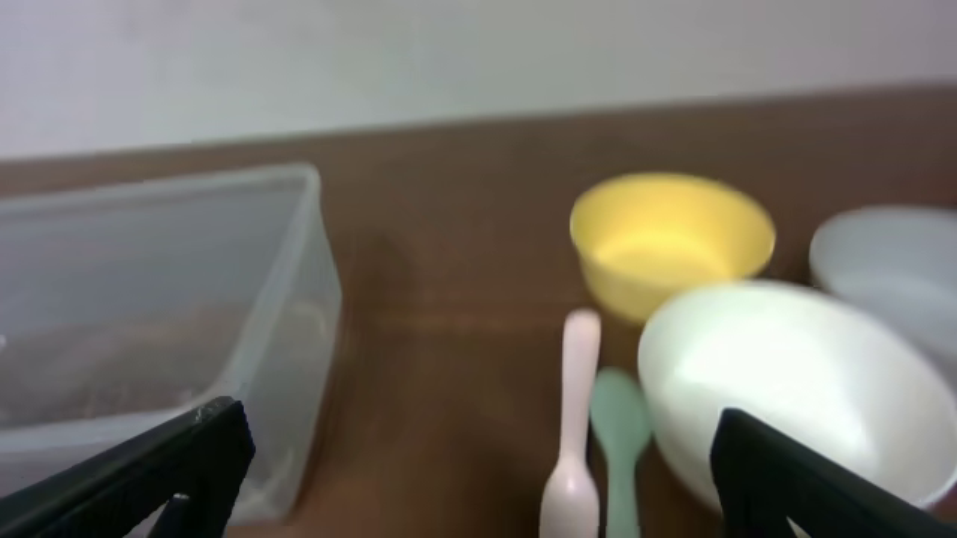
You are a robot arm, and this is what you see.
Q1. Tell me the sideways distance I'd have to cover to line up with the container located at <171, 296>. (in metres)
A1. Left: 0.221 m.

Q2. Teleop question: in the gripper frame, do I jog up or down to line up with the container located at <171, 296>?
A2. Down.

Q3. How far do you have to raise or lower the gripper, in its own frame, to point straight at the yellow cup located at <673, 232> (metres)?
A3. Down: 0.052 m.

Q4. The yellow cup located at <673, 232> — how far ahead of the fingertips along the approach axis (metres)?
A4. 0.261 m.

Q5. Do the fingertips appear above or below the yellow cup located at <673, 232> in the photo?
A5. Below.

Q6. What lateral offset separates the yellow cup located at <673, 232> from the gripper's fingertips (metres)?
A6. Right: 0.144 m.

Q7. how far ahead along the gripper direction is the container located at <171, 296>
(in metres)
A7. 0.235 m.

